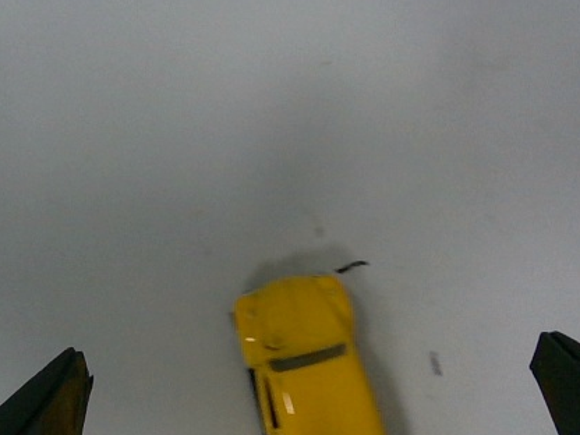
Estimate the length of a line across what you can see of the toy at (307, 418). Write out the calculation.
Actual size ≈ 4.1 cm
Endpoints: (264, 432), (375, 398)
Apparent size = √((375 - 264)² + (432 - 398)²) = 116 px
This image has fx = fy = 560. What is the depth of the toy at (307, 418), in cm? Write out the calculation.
Distance from the camera = focal length × actual size / apparent size = 560 × 4.1 / 116 = 19.8 cm
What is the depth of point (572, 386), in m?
0.09
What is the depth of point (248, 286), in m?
0.24
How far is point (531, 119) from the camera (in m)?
0.28
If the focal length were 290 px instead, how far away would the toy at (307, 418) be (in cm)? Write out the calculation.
Distance from the camera = focal length × actual size / apparent size = 290 × 4.1 / 116 = 10.2 cm
